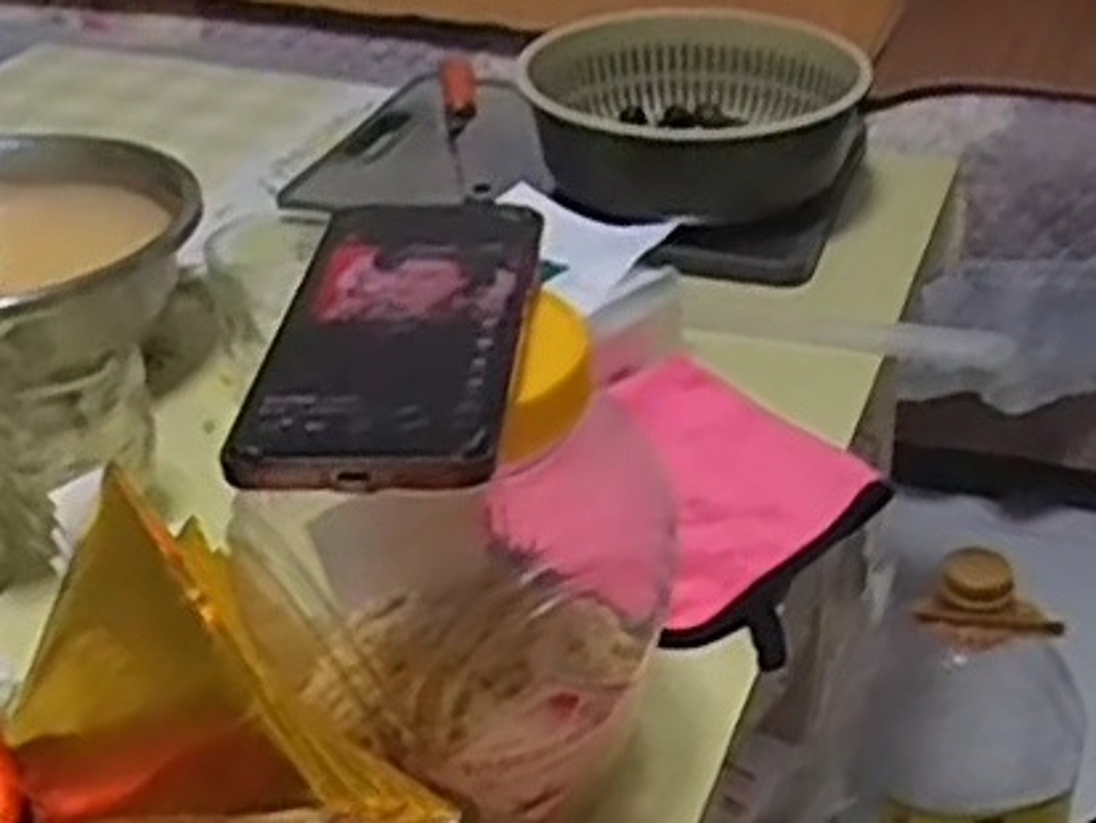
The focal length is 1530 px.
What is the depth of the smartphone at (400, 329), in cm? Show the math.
Edge pixels: (226, 481), (540, 216)
Real size across the view: about 13.0 cm
Apparent size = sqrt((540 - 226)^2 + (481 - 216)^2) = 411 px
Depth = focal length * real size / apparent size = 1530 * 13.0 / 411 = 48.4 cm
